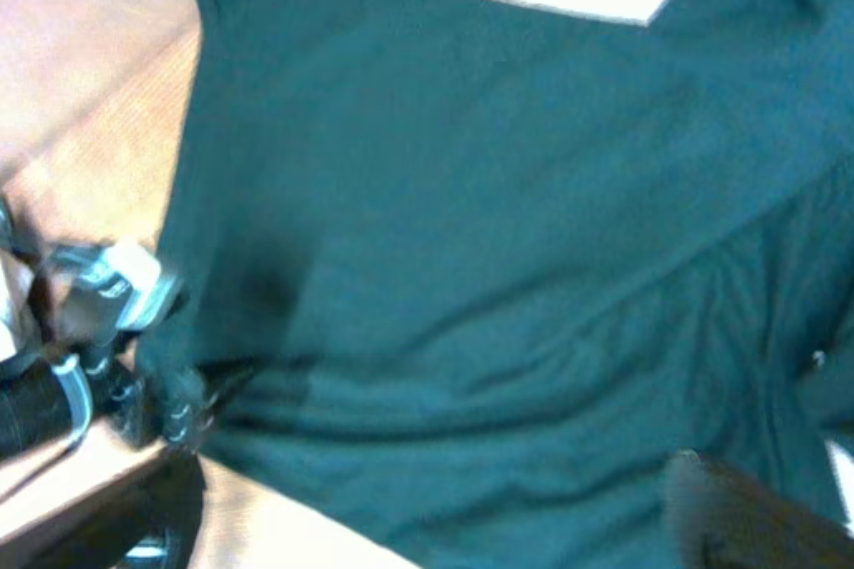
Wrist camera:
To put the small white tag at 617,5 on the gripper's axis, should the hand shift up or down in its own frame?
You'd move up.
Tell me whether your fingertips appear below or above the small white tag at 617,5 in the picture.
In the picture, the fingertips are below the small white tag at 617,5.
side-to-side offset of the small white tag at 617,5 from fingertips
Something like 116 mm right.
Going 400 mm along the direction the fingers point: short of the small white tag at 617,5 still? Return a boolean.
false
